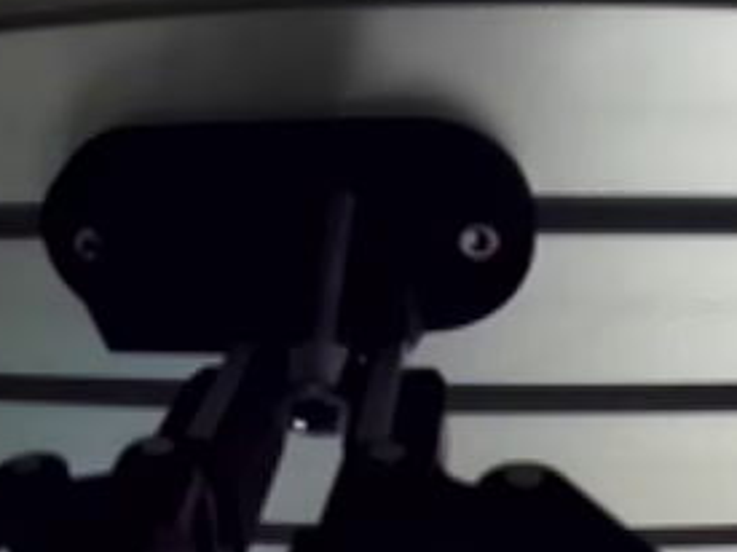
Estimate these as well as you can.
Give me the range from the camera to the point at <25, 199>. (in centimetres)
22.2 centimetres
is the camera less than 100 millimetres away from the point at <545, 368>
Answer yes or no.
No
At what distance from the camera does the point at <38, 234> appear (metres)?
0.229 metres
